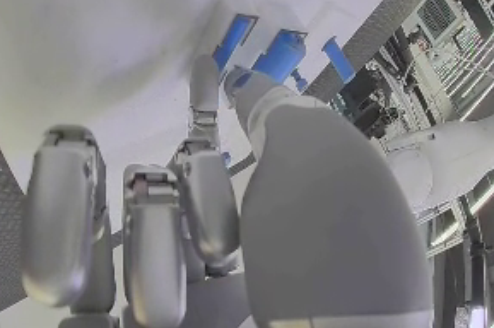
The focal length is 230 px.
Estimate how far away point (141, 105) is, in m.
0.139
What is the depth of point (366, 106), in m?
1.633
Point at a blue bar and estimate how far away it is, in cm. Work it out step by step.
Pixel: (286, 53)
Edge pixels: (270, 46), (296, 65)
Size in pixels = sqrt((296 - 270)**2 + (65 - 46)**2) = 32 px
Real size ~ 2.1 cm
Distance = focal length * real size / size in pixels = 230 * 2.1 / 32 = 15.1 cm
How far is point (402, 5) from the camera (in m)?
0.381
